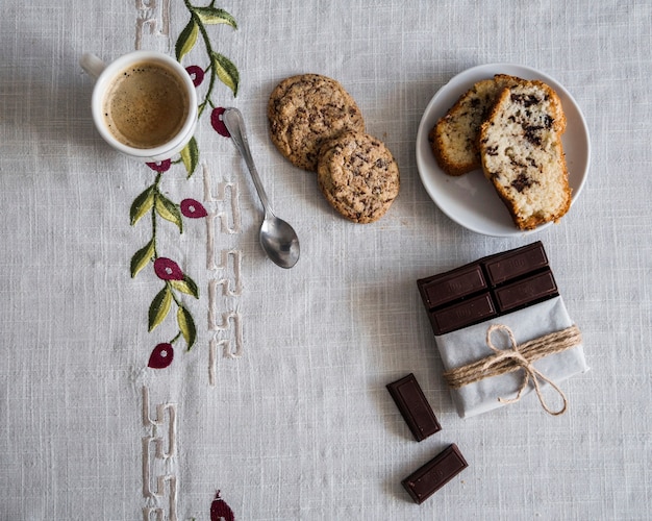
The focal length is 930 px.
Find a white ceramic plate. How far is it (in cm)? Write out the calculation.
Position in the image: (473, 184)
Opposite edges: (431, 197), (575, 103)
Apparent span = √((575 - 431)² + (197 - 103)²) = 172 px
True span ≈ 11.6 cm
Distance from the camera = focal length · true span / apparent span = 930 · 11.6 / 172 = 62.7 cm
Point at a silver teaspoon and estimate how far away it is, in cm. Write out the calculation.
Position in the image: (272, 225)
Opposite edges: (228, 108), (291, 267)
Apparent span = √((291 - 228)² + (267 - 108)²) = 171 px
True span ≈ 11.6 cm
Distance from the camera = focal length · true span / apparent span = 930 · 11.6 / 171 = 63.1 cm
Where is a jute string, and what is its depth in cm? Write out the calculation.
Position in the image: (518, 363)
Opposite edges: (444, 377), (581, 341)
Apparent span = √((581 - 444)² + (377 - 341)²) = 142 px
True span ≈ 9.4 cm
Distance from the camera = focal length · true span / apparent span = 930 · 9.4 / 142 = 61.6 cm
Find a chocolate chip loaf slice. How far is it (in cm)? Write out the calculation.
Position in the image: (527, 153)
Opposite edges: (519, 82), (535, 226)
Apparent span = √((535 - 519)² + (226 - 82)²) = 145 px
True span ≈ 9.5 cm
Distance from the camera = focal length · true span / apparent span = 930 · 9.5 / 145 = 60.9 cm
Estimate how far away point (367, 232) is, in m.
0.641
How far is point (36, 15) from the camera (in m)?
0.644
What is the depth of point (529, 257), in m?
0.614
